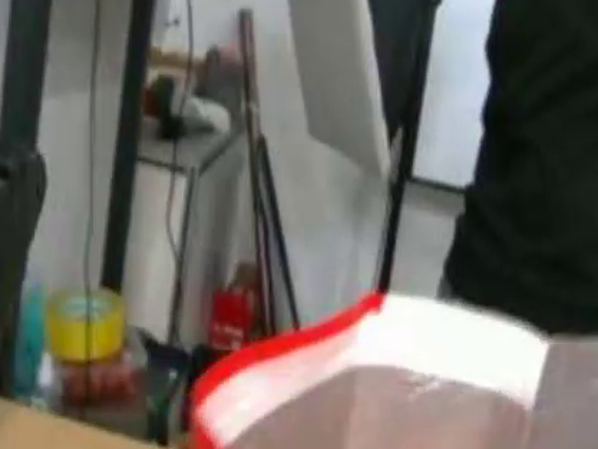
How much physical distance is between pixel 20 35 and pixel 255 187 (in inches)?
68.21

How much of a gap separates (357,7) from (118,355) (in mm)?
803

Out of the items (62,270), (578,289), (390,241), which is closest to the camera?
(578,289)

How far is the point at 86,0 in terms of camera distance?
3.852ft

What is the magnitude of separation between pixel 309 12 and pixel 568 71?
1.00 m

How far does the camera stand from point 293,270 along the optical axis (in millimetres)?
2758

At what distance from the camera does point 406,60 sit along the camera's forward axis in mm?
1766

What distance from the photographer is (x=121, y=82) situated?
1407 mm

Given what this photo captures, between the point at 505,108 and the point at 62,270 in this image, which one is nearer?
the point at 505,108

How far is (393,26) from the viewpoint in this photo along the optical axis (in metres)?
1.69

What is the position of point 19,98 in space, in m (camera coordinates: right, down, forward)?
(-0.367, -0.125, 0.896)

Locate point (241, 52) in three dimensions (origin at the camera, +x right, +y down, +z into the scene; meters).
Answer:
(-0.217, -0.487, 2.592)

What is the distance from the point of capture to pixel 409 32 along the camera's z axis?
1.75 m

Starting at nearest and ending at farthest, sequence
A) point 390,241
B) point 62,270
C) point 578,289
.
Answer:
point 578,289
point 62,270
point 390,241

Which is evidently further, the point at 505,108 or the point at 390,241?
the point at 390,241

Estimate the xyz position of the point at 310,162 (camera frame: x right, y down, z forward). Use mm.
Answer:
(41, -182, 2688)

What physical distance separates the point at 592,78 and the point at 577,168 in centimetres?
8.6

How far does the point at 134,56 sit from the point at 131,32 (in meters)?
0.04

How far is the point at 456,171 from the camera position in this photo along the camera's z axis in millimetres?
2579

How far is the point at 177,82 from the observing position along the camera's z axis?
2062 mm

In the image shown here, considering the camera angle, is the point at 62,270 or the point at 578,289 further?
the point at 62,270

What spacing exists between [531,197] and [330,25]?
876 millimetres

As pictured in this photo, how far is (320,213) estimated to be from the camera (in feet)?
8.90
